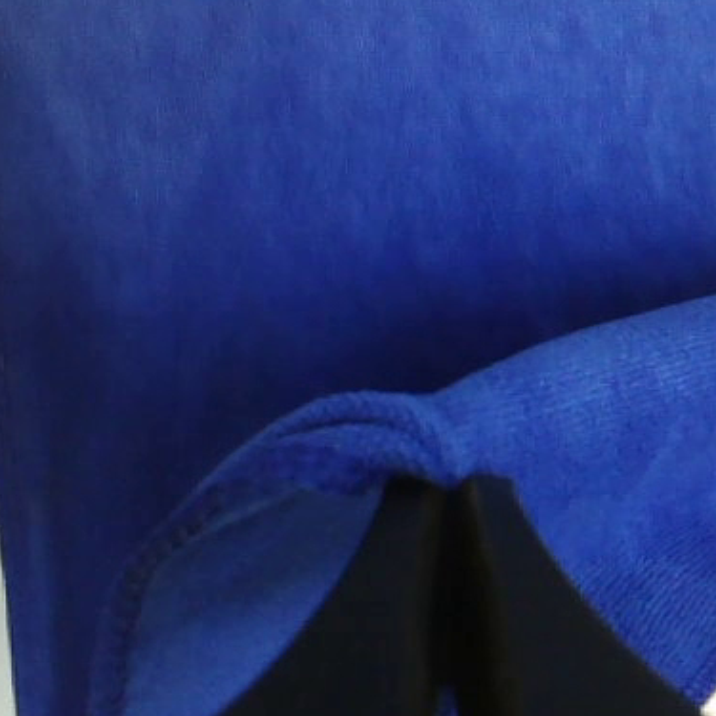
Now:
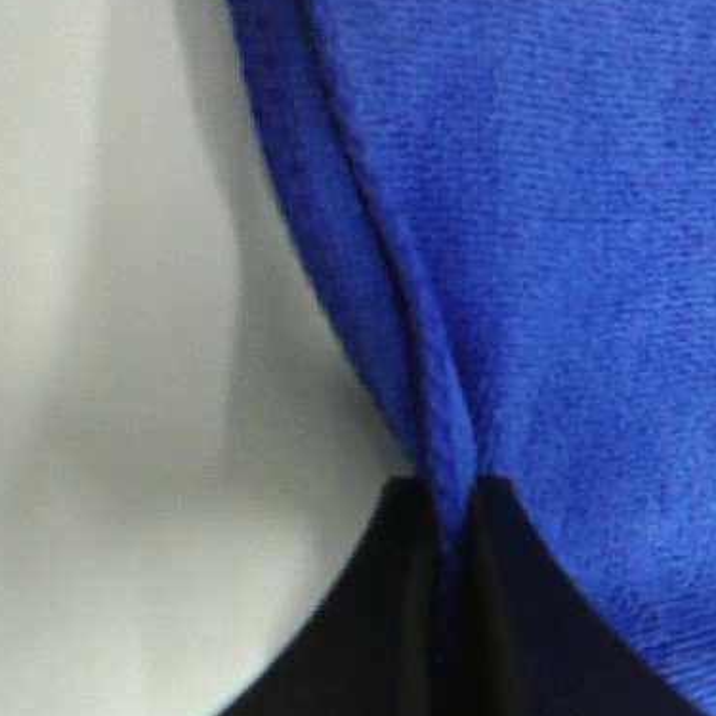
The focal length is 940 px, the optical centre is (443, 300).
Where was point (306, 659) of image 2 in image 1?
on the gripper
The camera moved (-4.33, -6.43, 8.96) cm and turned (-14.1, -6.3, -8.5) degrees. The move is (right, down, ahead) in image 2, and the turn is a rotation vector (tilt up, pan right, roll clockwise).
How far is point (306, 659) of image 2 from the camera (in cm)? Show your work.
Same point in image 1: it moves with the camera, so can't triangulate
Depth ~ 7.8 cm
